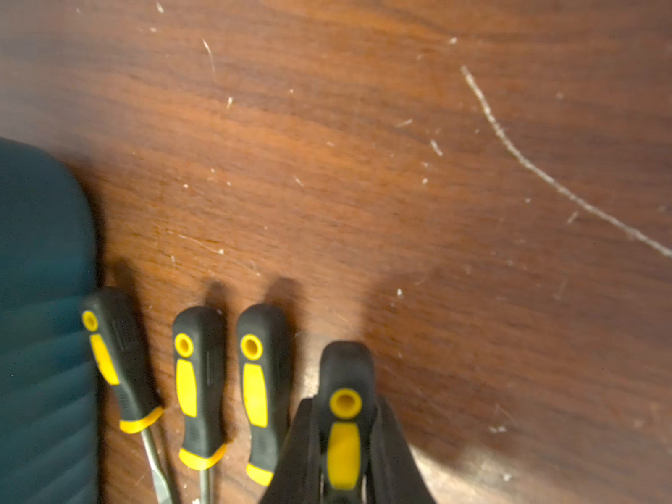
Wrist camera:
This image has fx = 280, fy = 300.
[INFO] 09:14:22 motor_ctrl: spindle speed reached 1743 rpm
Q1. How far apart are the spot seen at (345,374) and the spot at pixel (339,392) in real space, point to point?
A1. ~0.4 centimetres

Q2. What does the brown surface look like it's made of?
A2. Wood or wood-look laminate

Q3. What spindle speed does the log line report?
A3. 1743 rpm

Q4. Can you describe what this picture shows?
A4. A gripper holds a black and yellow handle above a scratched brown wood-grain surface, with three similar-handled tools lying to the left beside a dark teal ridged object.

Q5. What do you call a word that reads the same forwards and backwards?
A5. A word that reads the same both ways is called a palindrome.

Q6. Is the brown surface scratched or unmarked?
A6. It is scratched, with one long pale scratch and many small marks.

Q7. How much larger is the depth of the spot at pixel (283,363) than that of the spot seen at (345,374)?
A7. ~3.1 centimetres

